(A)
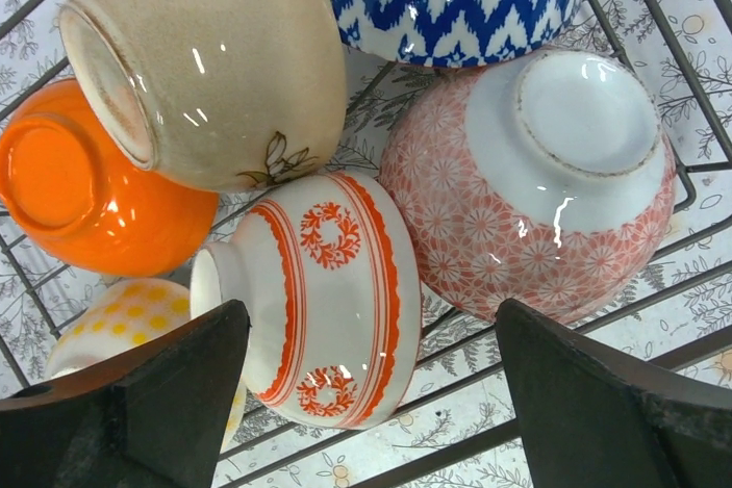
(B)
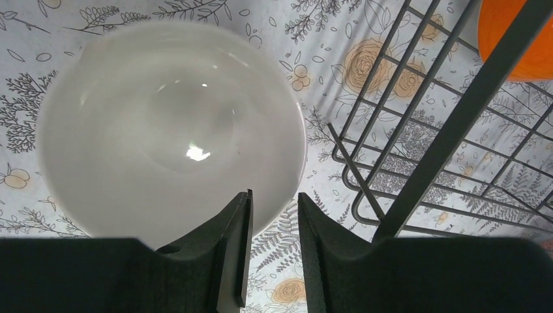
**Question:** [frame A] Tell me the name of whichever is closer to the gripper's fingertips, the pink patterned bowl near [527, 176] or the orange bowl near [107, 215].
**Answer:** the pink patterned bowl

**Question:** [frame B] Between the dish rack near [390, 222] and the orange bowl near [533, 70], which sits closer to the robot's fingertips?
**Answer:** the dish rack

